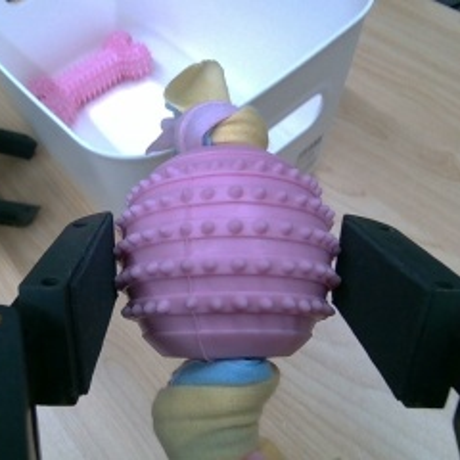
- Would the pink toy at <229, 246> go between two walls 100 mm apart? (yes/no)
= Yes
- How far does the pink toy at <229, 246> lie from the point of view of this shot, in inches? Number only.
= 3.3
